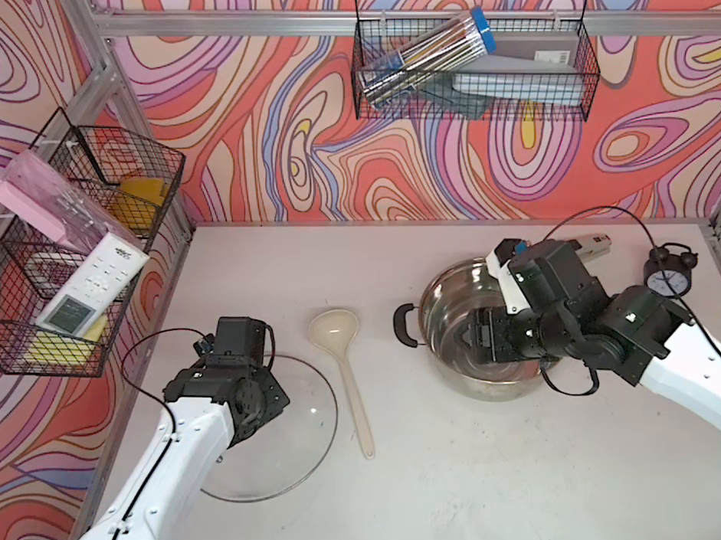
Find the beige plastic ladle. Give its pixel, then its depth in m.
(363, 427), 0.922 m
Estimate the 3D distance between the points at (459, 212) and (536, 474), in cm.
59.3
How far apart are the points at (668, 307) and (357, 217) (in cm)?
84.4
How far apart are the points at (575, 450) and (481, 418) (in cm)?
15.8
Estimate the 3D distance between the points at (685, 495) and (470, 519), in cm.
32.8
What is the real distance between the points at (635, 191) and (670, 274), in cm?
23.7
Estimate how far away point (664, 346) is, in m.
0.493
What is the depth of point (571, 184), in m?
1.193
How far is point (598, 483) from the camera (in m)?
0.875
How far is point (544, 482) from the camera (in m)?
0.879
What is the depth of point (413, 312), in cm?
94.3
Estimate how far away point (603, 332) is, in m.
0.508
